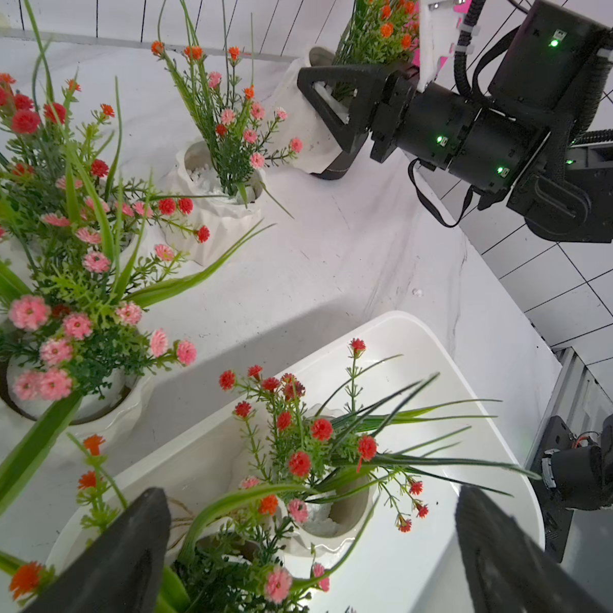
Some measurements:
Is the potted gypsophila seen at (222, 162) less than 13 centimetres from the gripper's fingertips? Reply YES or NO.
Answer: NO
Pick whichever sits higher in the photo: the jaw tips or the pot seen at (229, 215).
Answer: The pot seen at (229, 215) is higher in the photo.
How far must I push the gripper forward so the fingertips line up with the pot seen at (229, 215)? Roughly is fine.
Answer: 24 centimetres more.
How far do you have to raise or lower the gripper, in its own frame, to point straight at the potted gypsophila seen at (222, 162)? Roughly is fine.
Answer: You'd move 6 centimetres up.
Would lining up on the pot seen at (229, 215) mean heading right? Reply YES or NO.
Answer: NO
